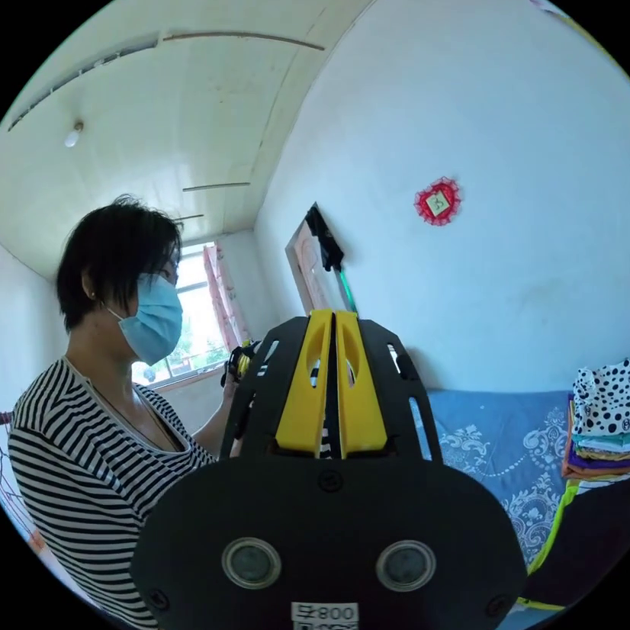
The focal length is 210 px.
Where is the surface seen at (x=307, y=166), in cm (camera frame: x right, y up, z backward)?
(-11.9, 185.8, -232.7)

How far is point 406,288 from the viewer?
1.630 metres

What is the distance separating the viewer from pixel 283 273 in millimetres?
3871

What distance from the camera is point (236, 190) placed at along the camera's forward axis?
3.351 meters

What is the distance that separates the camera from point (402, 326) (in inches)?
69.79

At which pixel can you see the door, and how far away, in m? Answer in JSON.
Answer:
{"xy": [309, 268], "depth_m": 3.134}

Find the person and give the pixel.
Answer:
(107, 371)

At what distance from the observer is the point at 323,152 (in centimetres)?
199.1

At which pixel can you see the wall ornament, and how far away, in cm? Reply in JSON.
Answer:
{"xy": [438, 203], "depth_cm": 116.1}

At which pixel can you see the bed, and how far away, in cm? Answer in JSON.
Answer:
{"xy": [497, 440], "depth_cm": 71.4}

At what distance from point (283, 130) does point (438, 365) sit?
136.19 inches

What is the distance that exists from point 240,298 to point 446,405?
420.1 centimetres

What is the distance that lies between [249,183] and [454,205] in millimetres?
3439

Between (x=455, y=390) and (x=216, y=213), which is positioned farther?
(x=216, y=213)

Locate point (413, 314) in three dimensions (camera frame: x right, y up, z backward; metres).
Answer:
(0.803, 0.005, -1.626)

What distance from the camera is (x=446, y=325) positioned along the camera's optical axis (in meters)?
1.366

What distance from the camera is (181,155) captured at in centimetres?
208.9

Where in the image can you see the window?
[191, 319]

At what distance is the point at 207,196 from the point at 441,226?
3.702 meters

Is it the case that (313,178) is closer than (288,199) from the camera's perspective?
Yes

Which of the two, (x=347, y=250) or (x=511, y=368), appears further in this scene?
(x=347, y=250)

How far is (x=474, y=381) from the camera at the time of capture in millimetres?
1231
